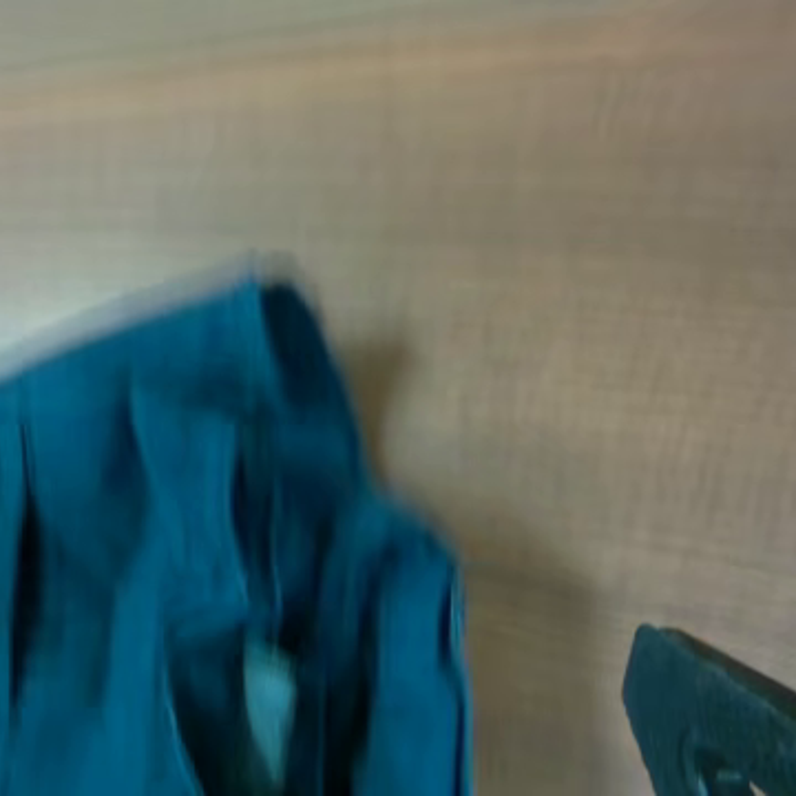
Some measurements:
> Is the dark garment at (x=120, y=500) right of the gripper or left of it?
It's left for the dark garment at (x=120, y=500).
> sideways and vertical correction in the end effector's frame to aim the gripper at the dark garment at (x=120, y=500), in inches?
Shift 2.4 inches to the left and 2.5 inches down.
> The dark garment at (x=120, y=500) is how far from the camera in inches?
Somewhere near 9.7 inches.
